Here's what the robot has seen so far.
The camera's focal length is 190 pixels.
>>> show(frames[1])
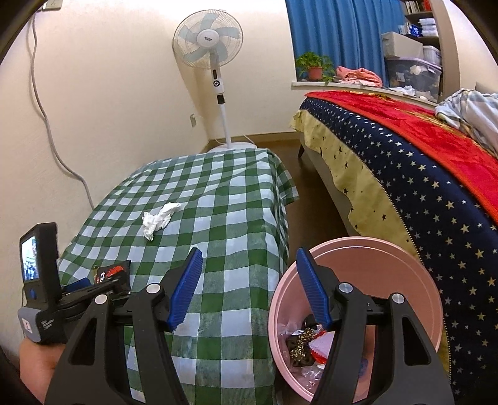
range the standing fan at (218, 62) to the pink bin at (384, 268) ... 132.2 centimeters.
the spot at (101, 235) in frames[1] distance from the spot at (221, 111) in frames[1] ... 113.2 centimeters.
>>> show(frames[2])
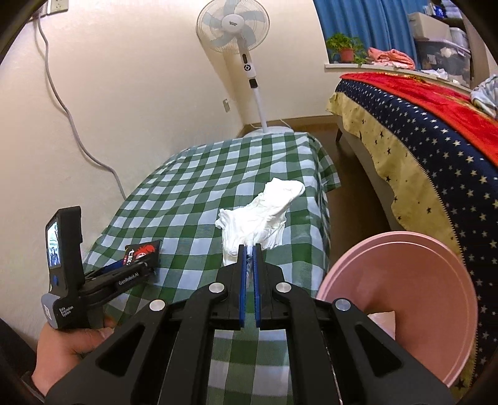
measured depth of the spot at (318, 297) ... 17.5 centimeters.
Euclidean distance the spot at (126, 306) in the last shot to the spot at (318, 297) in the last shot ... 26.2 centimeters.
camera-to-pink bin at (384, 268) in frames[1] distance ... 23.9 centimeters.
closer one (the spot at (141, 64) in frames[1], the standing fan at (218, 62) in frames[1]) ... The spot at (141, 64) in frames[1].
